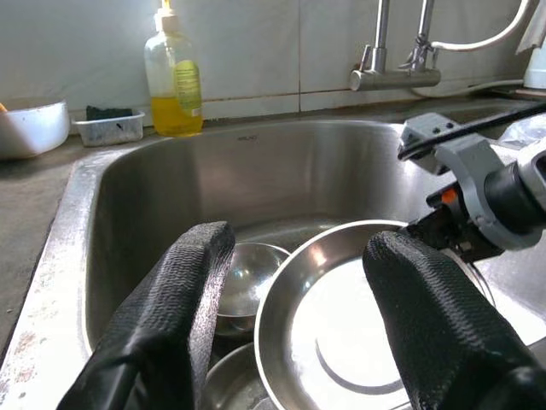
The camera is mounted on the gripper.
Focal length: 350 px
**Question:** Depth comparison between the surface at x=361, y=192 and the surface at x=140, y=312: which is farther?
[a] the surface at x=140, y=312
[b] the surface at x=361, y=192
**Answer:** b

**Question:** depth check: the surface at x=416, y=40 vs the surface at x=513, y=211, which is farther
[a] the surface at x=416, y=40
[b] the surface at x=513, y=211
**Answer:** a

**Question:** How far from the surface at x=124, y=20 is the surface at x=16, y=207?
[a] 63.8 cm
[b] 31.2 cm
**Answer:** b

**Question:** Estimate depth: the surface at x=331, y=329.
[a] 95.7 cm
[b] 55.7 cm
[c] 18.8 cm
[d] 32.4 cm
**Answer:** d

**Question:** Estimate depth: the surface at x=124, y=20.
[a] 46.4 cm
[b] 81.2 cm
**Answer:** a

